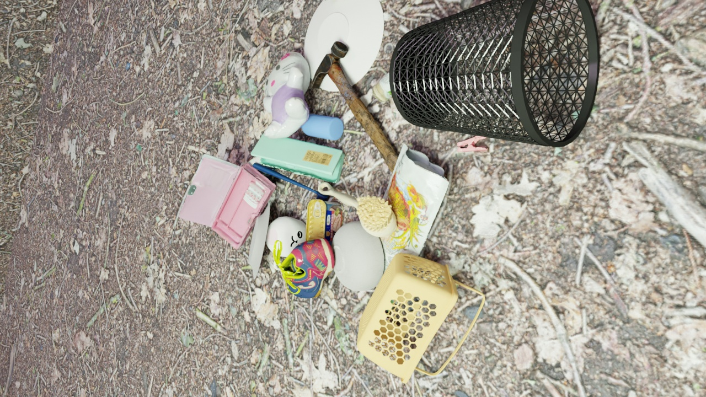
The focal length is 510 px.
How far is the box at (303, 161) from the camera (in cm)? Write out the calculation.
Edge pixels: (253, 147), (342, 169)
Physical size parallel to the image plane ~ 19.0 cm
Size in pixels = sqrt((342 - 253)**2 + (169 - 147)**2) = 92 px
Depth = focal length * physical size / size in pixels = 510 * 19.0 / 92 = 105.3 cm
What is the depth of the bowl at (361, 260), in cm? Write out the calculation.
Edge pixels: (357, 221), (357, 291)
Physical size parallel to the image plane ~ 13.5 cm
Size in pixels = 291 - 221 = 70 px
Depth = focal length * physical size / size in pixels = 510 * 13.5 / 70 = 98.4 cm
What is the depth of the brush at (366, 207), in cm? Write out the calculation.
Edge pixels: (323, 182), (389, 236)
Physical size parallel to the image plane ~ 16.2 cm
Size in pixels = sqrt((389 - 323)**2 + (236 - 182)**2) = 85 px
Depth = focal length * physical size / size in pixels = 510 * 16.2 / 85 = 97.2 cm
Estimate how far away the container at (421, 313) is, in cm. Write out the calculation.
Edge pixels: (448, 267), (383, 369)
Physical size parallel to the image plane ~ 20.4 cm
Size in pixels = sqrt((448 - 383)**2 + (369 - 267)**2) = 121 px
Depth = focal length * physical size / size in pixels = 510 * 20.4 / 121 = 86.0 cm
